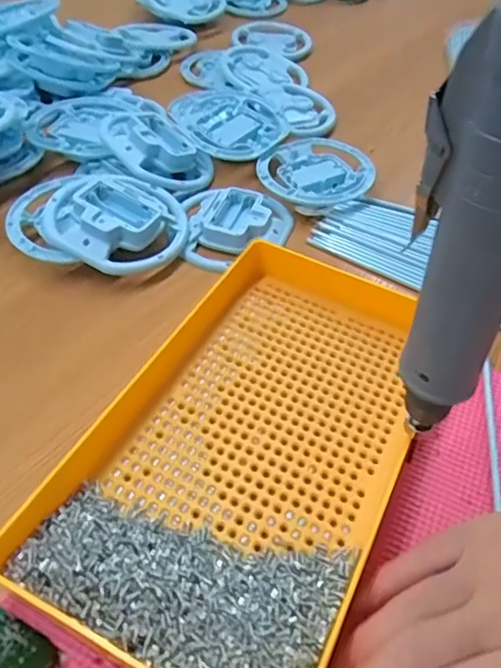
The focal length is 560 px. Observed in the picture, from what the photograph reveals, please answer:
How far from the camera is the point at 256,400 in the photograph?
33.3cm

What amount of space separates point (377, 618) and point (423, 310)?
134mm

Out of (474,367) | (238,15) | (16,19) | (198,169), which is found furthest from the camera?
(238,15)

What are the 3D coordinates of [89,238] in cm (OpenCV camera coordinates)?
(-11.4, -6.9, 40.5)

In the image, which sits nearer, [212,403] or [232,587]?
[232,587]

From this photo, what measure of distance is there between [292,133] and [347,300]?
24.1cm

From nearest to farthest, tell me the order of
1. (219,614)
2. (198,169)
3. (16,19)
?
1. (219,614)
2. (198,169)
3. (16,19)

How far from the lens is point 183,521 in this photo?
28.8cm

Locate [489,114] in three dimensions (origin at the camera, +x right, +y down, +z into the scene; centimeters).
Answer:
(6.5, -6.0, 14.3)

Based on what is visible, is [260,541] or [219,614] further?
[260,541]

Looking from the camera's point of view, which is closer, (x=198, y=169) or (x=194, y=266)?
(x=194, y=266)

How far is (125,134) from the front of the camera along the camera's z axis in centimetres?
47.3

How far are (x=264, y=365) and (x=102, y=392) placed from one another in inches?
4.17

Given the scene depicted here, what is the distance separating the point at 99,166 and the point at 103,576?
13.80 inches

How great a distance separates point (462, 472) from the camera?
316mm

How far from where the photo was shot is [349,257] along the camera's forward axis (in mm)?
446

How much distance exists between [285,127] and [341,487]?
1.231ft

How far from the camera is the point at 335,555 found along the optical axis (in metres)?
0.276

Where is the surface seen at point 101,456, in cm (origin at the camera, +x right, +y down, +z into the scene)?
(-7.8, 6.4, 31.1)

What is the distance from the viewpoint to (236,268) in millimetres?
384

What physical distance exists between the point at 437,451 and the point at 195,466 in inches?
5.47

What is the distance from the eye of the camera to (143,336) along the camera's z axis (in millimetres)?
395

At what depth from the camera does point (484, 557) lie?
0.238 metres
